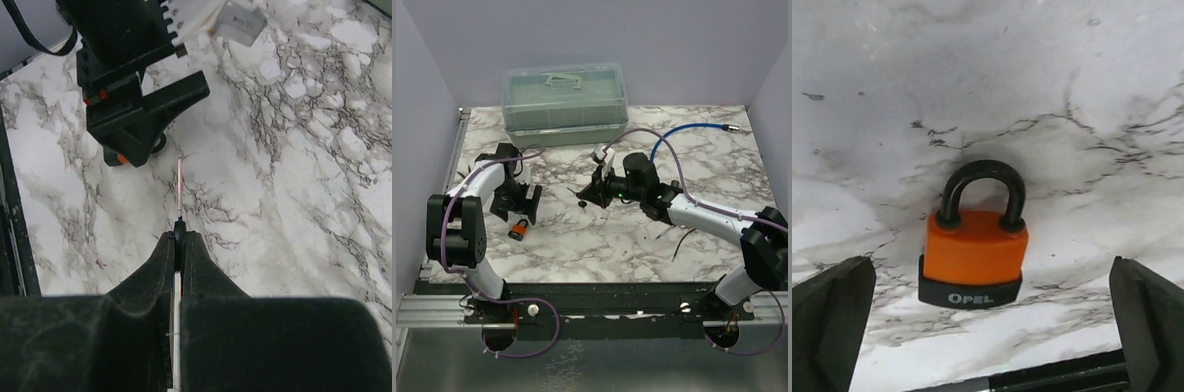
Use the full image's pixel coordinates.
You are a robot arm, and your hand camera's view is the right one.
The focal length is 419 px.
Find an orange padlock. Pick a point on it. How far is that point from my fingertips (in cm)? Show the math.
Where the fingertips would meet: pixel (991, 268), depth ≈ 14.9 cm
Orange padlock: pixel (975, 251), depth ≈ 16.7 cm
Ahead = object depth - fingertip depth = 16.7 - 14.9 = 1.8 cm
Right of the fingertips ≈ -0.7 cm
Down from the fingertips ≈ -0.5 cm
Distance = √(ahead² + right² + down²) = √(1.8² + (-0.7)² + (-0.5)²) = 2.0 cm
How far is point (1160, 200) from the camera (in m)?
0.190
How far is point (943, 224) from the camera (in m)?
0.164
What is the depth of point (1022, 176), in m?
0.168
